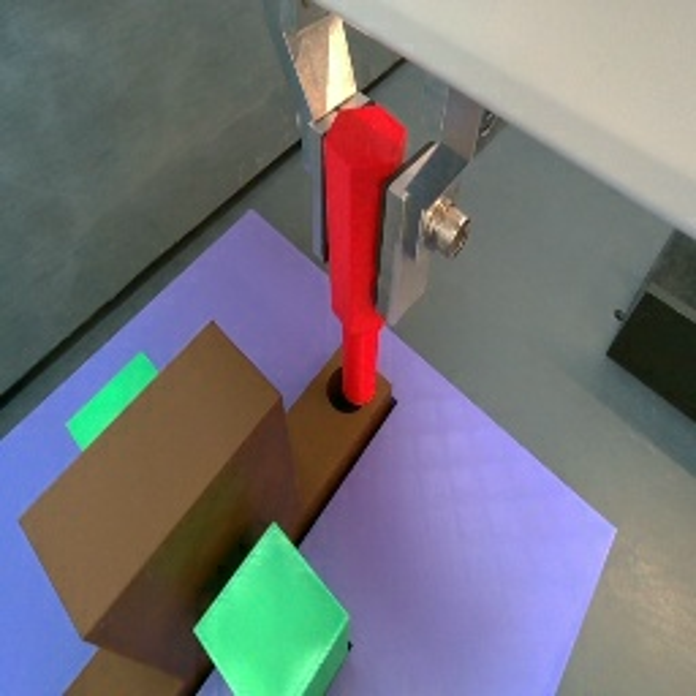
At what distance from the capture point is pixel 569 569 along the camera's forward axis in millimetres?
169

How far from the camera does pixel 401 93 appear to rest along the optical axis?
16.35 inches

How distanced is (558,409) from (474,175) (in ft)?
0.56

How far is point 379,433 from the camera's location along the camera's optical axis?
197 millimetres

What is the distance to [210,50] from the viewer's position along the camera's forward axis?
1.076 ft

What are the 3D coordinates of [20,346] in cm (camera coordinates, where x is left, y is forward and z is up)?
(20.4, 27.0, 0.2)

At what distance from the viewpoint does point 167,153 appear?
1.029ft

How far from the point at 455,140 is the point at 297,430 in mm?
117

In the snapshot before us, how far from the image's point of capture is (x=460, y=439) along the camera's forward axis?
19.5 cm

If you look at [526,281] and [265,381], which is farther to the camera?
[526,281]

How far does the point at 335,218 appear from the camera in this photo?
0.438 feet

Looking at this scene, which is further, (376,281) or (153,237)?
(153,237)

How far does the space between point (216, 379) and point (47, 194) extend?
238mm

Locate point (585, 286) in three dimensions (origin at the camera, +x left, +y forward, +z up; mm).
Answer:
(-178, 305, 35)

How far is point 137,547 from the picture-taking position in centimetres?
9.7

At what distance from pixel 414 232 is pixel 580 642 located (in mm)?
184

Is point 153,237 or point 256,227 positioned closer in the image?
point 256,227

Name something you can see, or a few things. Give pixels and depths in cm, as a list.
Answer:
- slab [164,504]: 10.1 cm
- green block [275,623]: 11.3 cm
